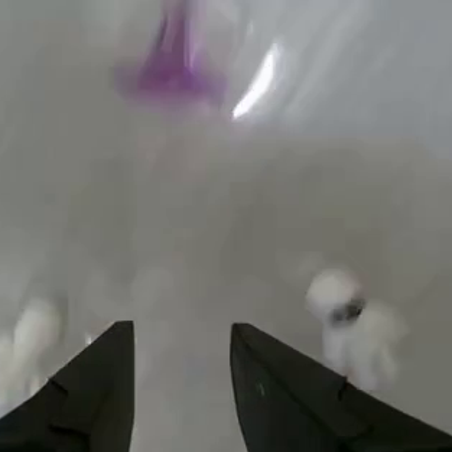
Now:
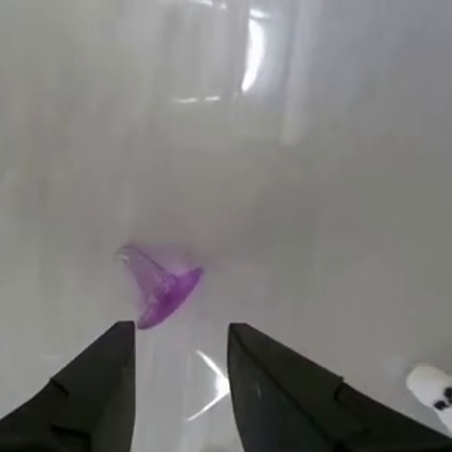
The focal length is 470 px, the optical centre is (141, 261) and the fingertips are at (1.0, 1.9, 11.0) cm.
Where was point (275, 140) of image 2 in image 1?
out of view
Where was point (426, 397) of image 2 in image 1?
[324, 299]
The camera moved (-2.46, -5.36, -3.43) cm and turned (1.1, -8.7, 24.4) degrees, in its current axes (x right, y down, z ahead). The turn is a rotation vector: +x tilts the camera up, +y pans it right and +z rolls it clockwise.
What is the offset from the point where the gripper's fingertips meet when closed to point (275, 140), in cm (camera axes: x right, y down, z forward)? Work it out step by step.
Match in image 1: out of view, so can't triangulate
Depth ≈ 12.5 cm
Right of the camera = (x - centre x) × depth / focal length = (275 - 141) × 12.5 / 470 = 3.6 cm
Down from the camera = (y - centre y) × depth / focal length = (140 - 261) × 12.5 / 470 = -3.2 cm
From the fingertips = (right, down, depth) - fingertips = (3.6, -3.2, 12.5) - (1.0, 1.9, 11.0) = (2.6, -5.1, 1.5) cm
If I closed now, would that point be between the fingertips? no
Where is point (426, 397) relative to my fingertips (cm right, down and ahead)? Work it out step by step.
Match in image 1: (324, 299)
Lens distortion: small
With the camera's turn undone = (324, 299) rotated by (-1.1, 8.7, -24.4) degrees = (411, 210)
Parallax in y = 210 - 397 = -187 px
Pixels from centre = 210 - 261 = -51 px
Depth = (focal length × move down - pixels from centre × move ahead) / parallax = (470 × (-5.36) - (-51) × (-3.43)) / (-187) = (-2519.2 - 174.93) / (-187) = -2694.13 / (-187) = 14.4 cm
Right of the camera = (x - centre x) × depth / focal length = (426 - 141) × 14.4 / 470 = 8.7 cm
Down from the camera = (y - centre y) × depth / focal length = (397 - 261) × 14.4 / 470 = 4.2 cm
From the fingertips = (right, down, depth) - fingertips = (8.7, 4.2, 14.4) - (1.0, 1.9, 11.0) = (7.7, 2.3, 3.4) cm
If I closed now, would that point be between the fingertips? no
